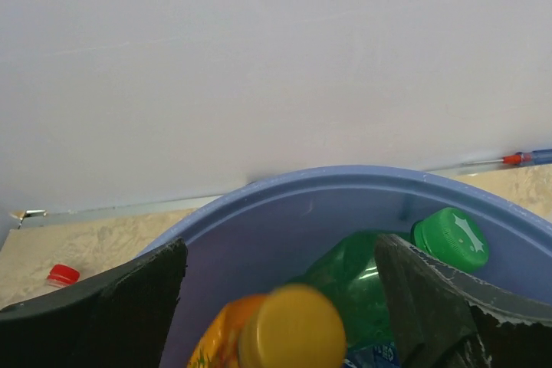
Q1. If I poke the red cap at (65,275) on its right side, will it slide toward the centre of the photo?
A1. no

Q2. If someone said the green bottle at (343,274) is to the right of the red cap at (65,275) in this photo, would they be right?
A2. yes

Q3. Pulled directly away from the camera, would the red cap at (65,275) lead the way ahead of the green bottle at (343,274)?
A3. yes

